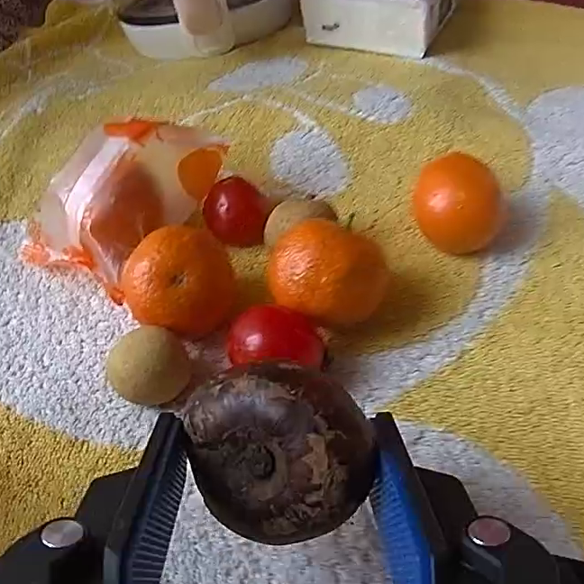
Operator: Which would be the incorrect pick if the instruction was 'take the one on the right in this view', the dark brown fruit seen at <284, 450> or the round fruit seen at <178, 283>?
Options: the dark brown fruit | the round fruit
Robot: the round fruit
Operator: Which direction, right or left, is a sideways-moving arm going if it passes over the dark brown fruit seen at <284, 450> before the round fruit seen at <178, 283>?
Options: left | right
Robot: left
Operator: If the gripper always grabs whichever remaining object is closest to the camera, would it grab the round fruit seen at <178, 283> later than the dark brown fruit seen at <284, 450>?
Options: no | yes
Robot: yes
